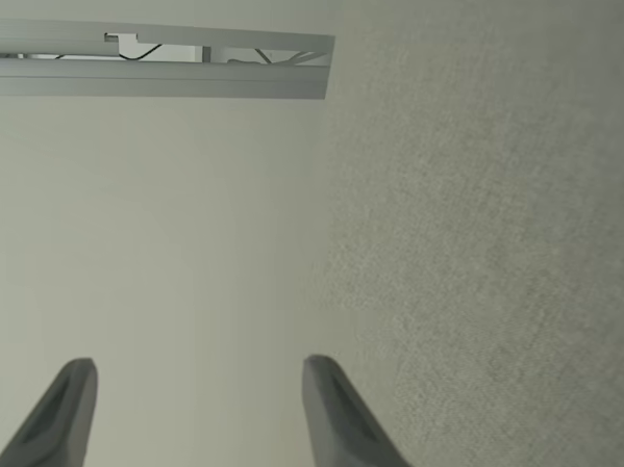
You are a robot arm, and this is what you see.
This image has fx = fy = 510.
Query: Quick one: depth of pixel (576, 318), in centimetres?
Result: 15.6 cm
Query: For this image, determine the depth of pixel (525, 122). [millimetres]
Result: 183 mm
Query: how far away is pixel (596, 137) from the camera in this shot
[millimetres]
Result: 156 mm
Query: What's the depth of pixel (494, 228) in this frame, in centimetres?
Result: 19.4 cm
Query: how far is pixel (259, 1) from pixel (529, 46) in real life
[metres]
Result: 0.439 m
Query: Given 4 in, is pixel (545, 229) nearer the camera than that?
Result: no
